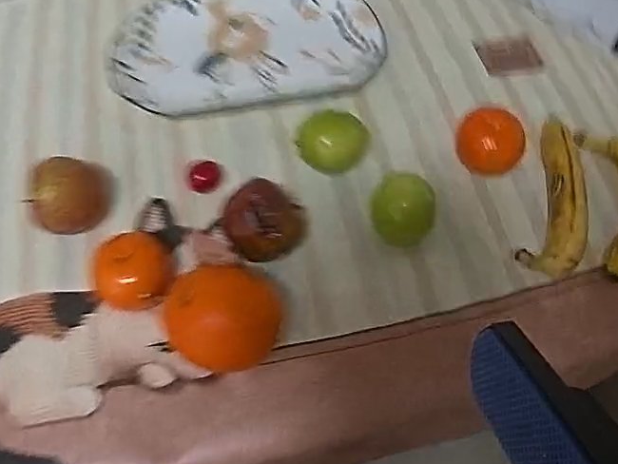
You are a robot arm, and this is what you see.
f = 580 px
width (the large orange at [224, 315]) ... 0.08 m
3D distance between the fruit plate at [198, 53] and the large orange at [224, 315] ... 0.30 m
the small red fruit at [203, 173] vs the fruit plate nearer ... The small red fruit
